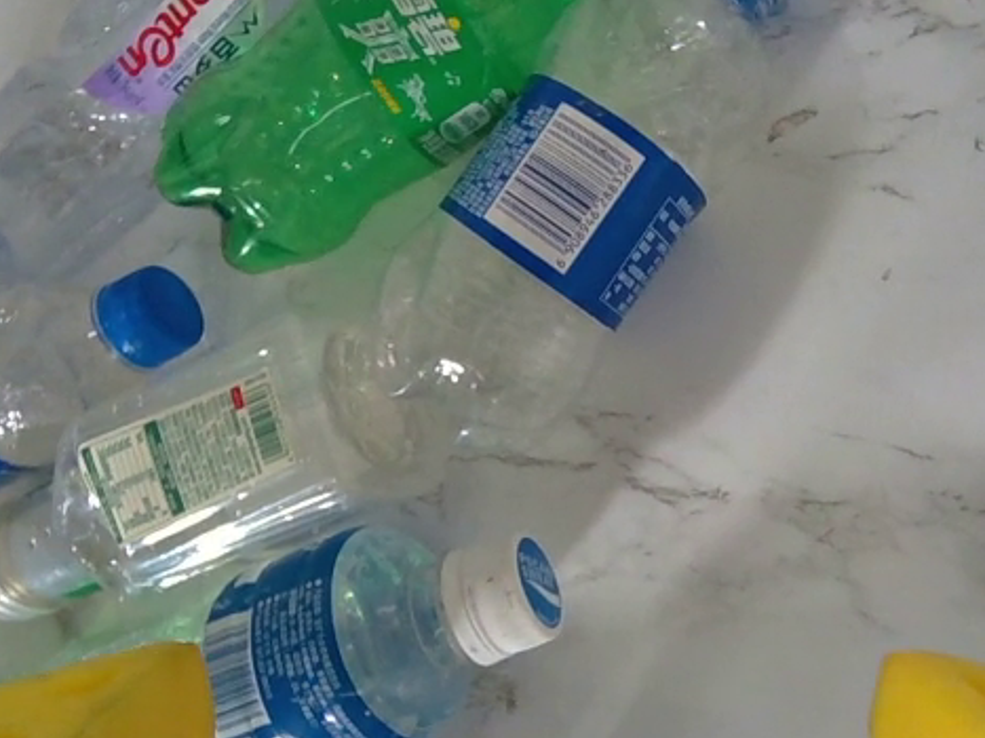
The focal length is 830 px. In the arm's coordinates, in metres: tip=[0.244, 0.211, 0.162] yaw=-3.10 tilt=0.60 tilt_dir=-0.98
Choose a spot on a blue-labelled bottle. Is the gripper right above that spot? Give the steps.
Blue-labelled bottle: at (559, 220)
Where the gripper would land: (725, 539)
Offset right in the image: about -0.029 m
Offset up in the image: about 0.079 m
Image right, in the arm's axes = (cos(yaw), sin(yaw)) = (cos(-3.10), sin(-3.10)) = (-0.999, -0.042)
Image up, in the arm's axes = (-sin(yaw), cos(yaw)) = (0.042, -0.999)
Move = offset right * image right + offset up * image up = -0.029 * (-0.999, -0.042) + 0.079 * (0.042, -0.999) = (0.032, -0.078) m
Target = tip + move = (0.244, 0.211) + (0.032, -0.078) = (0.276, 0.133) m
Length of the move = sqrt(0.032^2 + (-0.078)^2) = 0.084 m
Lined up (within 0.02 m)? 0.084 >= 0.02, so no
